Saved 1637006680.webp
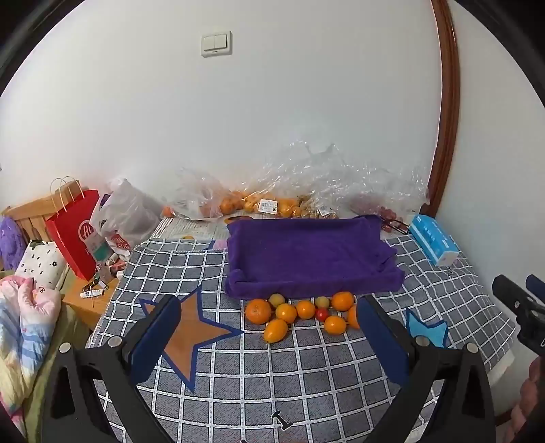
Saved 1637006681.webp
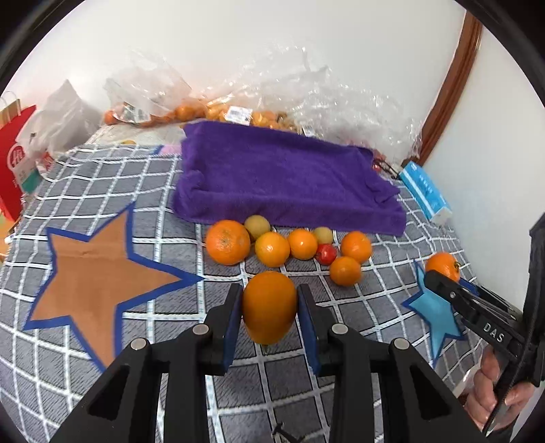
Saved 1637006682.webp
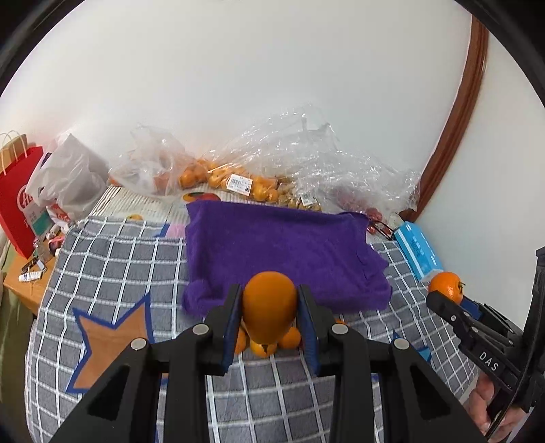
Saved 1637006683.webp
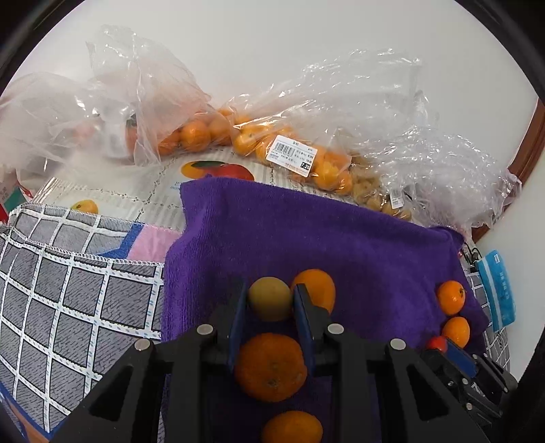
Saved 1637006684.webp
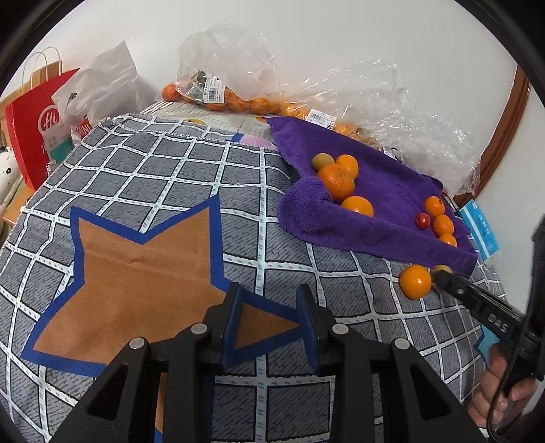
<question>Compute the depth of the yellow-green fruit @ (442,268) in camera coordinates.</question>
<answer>Approximately 16.3 centimetres</answer>
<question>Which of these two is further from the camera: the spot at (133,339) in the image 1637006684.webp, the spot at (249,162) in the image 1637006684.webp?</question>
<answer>The spot at (249,162) in the image 1637006684.webp</answer>
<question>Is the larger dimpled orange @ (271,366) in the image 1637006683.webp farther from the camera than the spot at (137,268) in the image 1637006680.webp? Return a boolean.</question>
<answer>False</answer>
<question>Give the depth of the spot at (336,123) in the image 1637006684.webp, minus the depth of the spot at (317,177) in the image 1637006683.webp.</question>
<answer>11.5 centimetres</answer>
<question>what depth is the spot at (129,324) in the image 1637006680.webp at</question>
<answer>Approximately 28.7 centimetres</answer>
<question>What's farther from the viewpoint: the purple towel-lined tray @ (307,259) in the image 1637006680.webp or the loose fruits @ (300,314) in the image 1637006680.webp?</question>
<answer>The purple towel-lined tray</answer>
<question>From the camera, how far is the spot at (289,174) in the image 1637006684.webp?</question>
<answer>Approximately 21.6 centimetres</answer>
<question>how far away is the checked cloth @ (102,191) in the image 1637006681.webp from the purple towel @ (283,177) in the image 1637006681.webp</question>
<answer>Approximately 26.4 centimetres</answer>
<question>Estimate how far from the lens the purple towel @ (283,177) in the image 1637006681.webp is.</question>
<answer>Approximately 31.1 centimetres</answer>
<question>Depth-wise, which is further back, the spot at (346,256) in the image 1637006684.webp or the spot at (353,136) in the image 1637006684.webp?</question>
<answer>The spot at (353,136) in the image 1637006684.webp</answer>
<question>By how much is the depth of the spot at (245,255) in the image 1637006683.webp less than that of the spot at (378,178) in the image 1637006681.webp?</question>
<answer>20.1 centimetres</answer>
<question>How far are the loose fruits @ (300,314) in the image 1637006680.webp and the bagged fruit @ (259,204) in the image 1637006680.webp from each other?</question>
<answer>Approximately 35.7 centimetres</answer>
